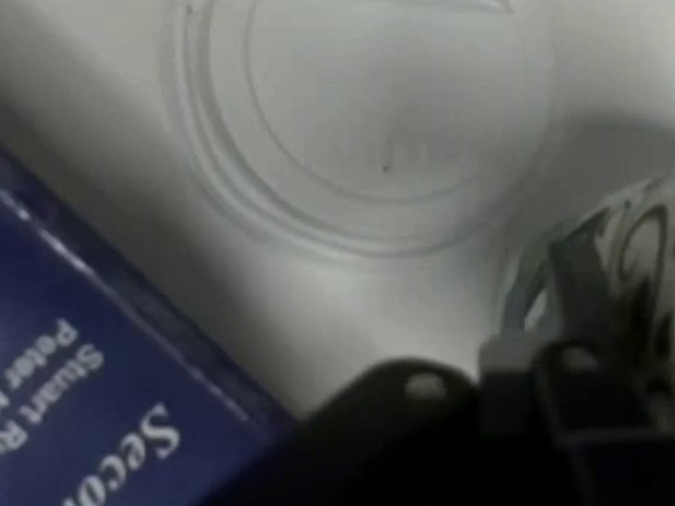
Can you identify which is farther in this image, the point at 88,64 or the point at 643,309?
the point at 88,64

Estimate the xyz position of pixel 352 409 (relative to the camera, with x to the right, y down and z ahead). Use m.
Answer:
(0.002, 0.017, 0.117)

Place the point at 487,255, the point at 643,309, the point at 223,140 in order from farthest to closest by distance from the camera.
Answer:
the point at 487,255, the point at 223,140, the point at 643,309

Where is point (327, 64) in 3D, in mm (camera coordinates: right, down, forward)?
(-2, -40, 226)

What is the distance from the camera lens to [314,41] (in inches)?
8.87

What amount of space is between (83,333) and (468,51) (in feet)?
0.350

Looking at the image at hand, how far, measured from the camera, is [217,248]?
23.1 centimetres

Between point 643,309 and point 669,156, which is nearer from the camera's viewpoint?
point 643,309

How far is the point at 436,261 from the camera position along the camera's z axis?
243mm

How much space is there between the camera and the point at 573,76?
252mm

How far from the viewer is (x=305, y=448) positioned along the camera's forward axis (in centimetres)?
11.1

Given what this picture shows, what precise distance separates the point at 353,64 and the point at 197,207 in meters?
0.045

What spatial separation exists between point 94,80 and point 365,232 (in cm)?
6.4

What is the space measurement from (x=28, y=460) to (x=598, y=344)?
93 millimetres

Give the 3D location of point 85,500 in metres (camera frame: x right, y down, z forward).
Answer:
(-0.038, 0.038, 0.174)

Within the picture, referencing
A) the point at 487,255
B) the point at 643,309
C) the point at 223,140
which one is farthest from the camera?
the point at 487,255

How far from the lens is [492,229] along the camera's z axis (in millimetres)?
244

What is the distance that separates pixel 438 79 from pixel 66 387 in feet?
0.342

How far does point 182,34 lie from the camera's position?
226 millimetres

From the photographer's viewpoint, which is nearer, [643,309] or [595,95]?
[643,309]

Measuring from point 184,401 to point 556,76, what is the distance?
0.120 meters

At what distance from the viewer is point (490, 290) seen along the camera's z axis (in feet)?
0.805

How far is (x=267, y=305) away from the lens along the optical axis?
0.764 ft
